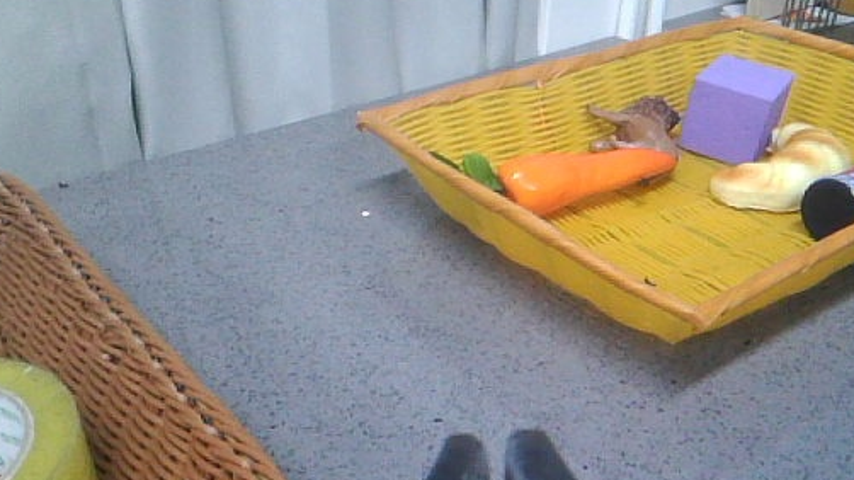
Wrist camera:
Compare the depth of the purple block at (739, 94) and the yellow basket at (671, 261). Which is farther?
the purple block
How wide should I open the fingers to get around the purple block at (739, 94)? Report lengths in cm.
approx. 6.6 centimetres
